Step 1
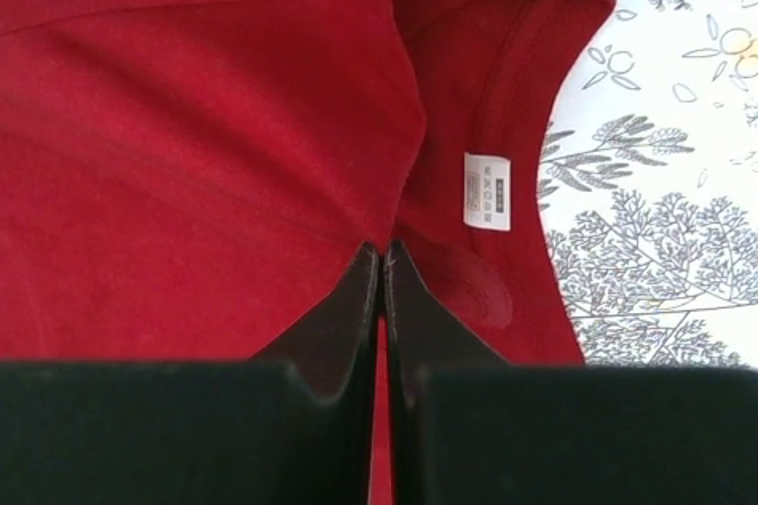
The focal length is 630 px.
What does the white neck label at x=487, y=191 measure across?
0.6 inches.
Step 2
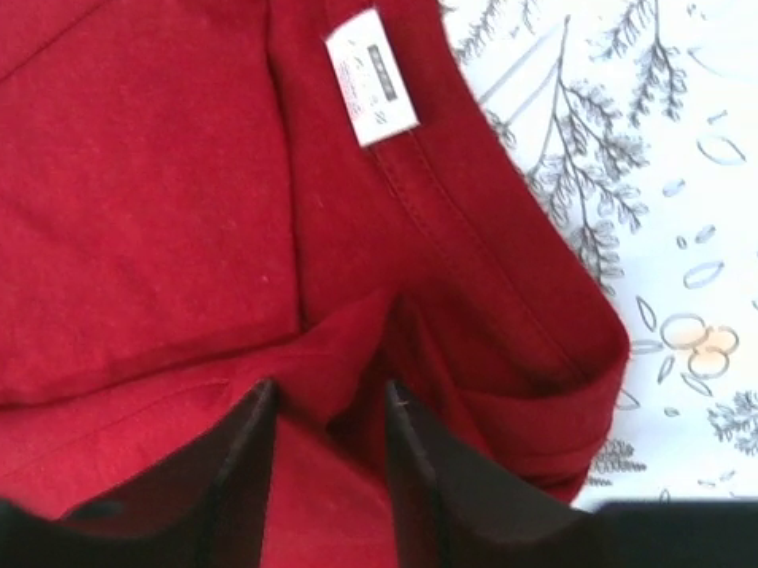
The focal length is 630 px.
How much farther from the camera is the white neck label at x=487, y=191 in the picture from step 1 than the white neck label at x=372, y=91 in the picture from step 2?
3.4 inches.
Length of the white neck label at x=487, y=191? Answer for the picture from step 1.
1.1 inches.
